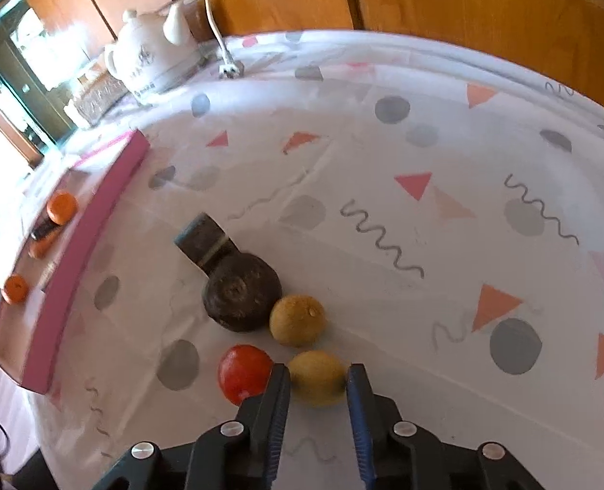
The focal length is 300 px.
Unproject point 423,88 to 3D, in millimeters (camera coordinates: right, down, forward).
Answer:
(98, -137, 212)

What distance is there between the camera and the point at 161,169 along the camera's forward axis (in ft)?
0.89

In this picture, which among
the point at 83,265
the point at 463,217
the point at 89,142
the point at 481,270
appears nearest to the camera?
the point at 481,270

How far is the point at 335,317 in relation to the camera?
149 millimetres

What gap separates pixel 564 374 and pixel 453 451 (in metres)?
0.10

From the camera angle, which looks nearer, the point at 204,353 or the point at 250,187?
the point at 204,353

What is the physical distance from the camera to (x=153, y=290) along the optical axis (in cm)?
18.9

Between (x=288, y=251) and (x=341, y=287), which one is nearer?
(x=341, y=287)

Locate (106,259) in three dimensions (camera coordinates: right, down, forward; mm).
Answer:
(-174, 5, 224)

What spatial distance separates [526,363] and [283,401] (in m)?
0.12

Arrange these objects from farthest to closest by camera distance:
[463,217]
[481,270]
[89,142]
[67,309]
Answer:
[89,142], [67,309], [463,217], [481,270]

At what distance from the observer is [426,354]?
0.13 meters

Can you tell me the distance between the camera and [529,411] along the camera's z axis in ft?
0.31

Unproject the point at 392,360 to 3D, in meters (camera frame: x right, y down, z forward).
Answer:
(0.044, 0.055, 0.130)

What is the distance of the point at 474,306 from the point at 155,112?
1.399 feet

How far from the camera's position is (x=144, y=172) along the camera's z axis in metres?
0.28

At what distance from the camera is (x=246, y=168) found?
9.26 inches

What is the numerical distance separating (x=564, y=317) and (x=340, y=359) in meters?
0.13

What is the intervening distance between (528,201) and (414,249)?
95 millimetres

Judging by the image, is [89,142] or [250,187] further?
[89,142]

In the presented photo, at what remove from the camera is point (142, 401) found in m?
0.14

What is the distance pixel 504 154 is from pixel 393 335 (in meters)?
0.16

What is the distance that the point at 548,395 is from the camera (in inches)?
3.74
